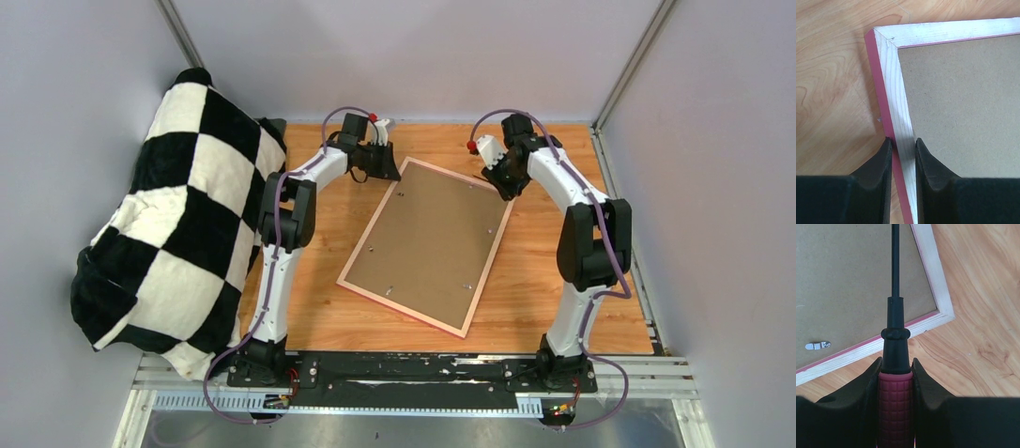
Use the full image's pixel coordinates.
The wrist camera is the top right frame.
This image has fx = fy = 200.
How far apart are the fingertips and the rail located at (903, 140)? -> 0.5 cm
